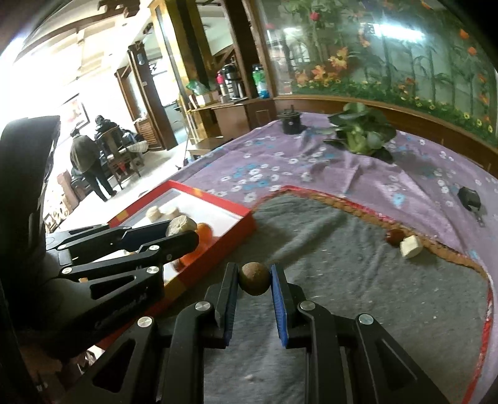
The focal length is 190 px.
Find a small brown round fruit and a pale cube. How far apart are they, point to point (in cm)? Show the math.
Small brown round fruit: at (253, 277), depth ~ 11.2 cm
Pale cube: at (411, 246), depth ~ 15.9 cm
Offset across the image ~ 17.8 cm
Depth offset = 15.9 - 11.2 = 4.7 cm
Total distance = sqrt(offset across the image**2 + depth offset**2) = sqrt(17.8**2 + 4.7**2) = 18.4 cm
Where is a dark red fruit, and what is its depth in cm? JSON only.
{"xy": [393, 236], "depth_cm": 18.1}
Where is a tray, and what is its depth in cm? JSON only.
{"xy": [237, 210], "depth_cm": 27.0}
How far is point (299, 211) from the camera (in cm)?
26.7
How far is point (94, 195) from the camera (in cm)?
287.6
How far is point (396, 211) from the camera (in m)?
0.222
